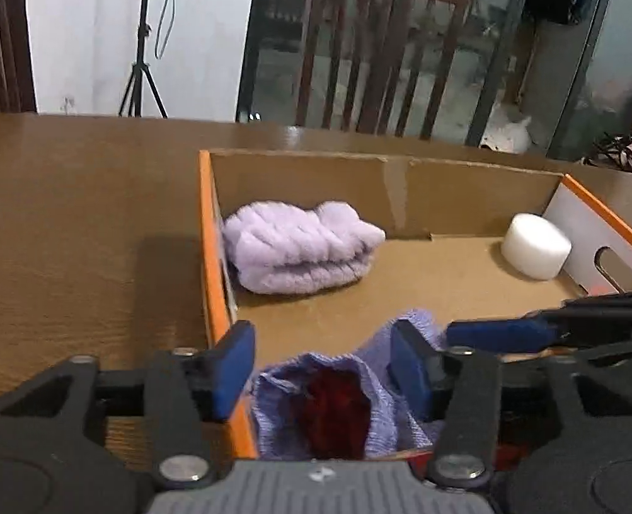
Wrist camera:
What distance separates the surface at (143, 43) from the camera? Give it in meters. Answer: About 1.391 meters
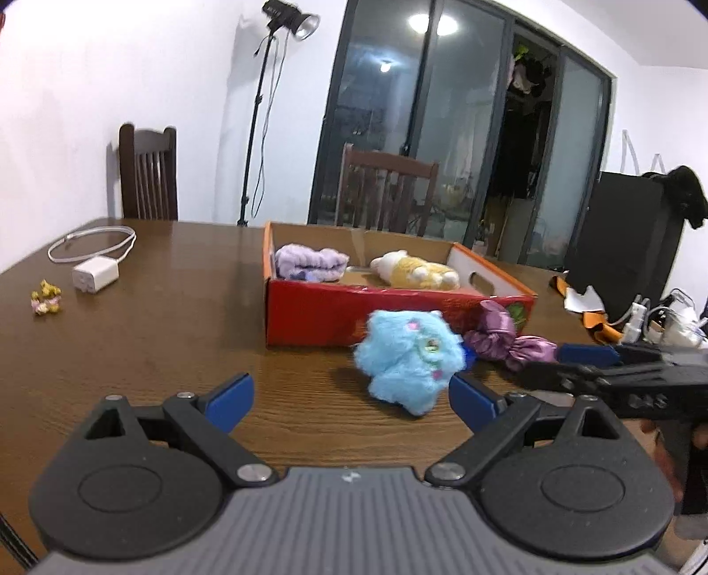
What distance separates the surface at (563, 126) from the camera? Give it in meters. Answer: About 1.958 meters
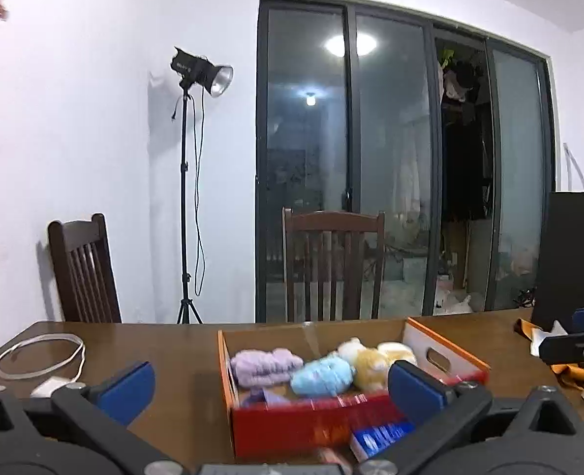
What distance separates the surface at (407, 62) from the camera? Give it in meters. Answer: About 2.190 meters
